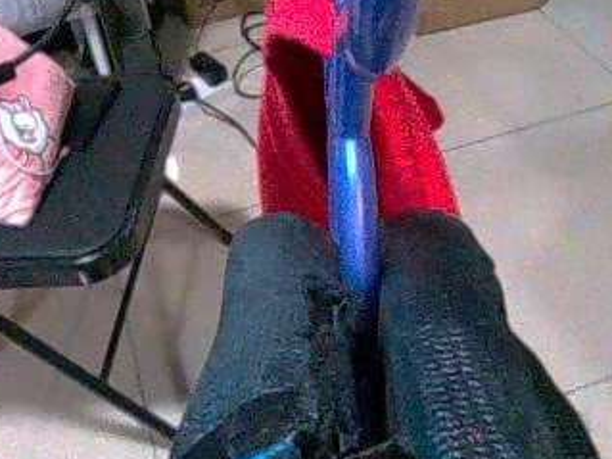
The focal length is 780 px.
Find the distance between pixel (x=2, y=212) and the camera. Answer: ~0.869 meters
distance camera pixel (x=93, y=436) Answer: ~1.087 meters
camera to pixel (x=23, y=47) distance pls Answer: ~0.900 meters
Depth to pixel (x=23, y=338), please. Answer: ~0.907 meters
